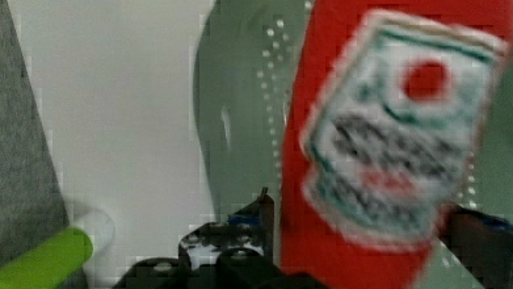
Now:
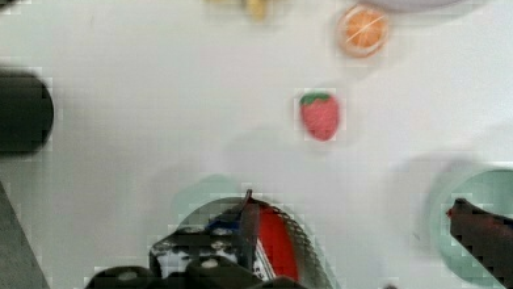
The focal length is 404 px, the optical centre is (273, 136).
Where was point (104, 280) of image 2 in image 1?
on the gripper
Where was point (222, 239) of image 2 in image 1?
on the gripper
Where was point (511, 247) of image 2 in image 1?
on the gripper
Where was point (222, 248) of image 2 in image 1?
on the gripper
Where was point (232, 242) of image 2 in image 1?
on the gripper
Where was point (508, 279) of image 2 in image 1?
on the gripper
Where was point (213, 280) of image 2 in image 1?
on the gripper
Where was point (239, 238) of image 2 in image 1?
on the gripper
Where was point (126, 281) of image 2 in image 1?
on the gripper
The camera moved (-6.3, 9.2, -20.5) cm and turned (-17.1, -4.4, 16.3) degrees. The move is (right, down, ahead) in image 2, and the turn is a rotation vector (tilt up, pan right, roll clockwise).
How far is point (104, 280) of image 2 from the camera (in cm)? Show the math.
Same point in image 1: it moves with the camera, so can't triangulate
Depth ≈ 9.6 cm
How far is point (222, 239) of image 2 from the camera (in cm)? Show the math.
Same point in image 1: it moves with the camera, so can't triangulate
Depth ≈ 12.0 cm
